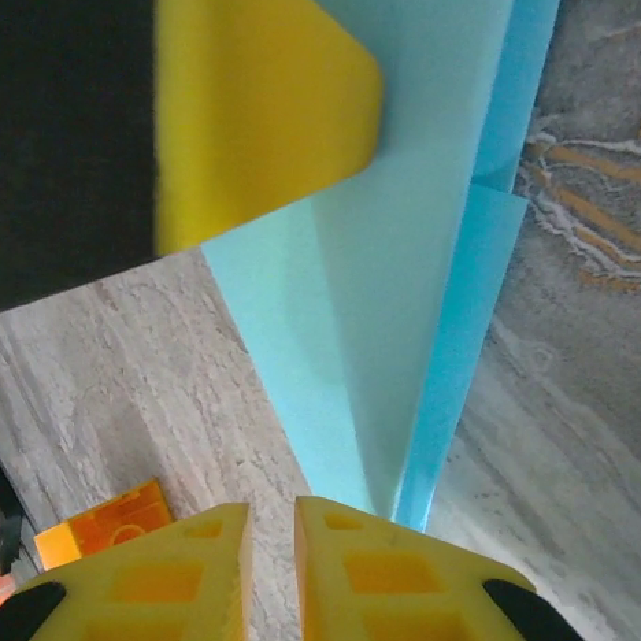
Question: Is the orange cube at (110, 528) further left than the gripper is? Return a boolean.
Answer: True

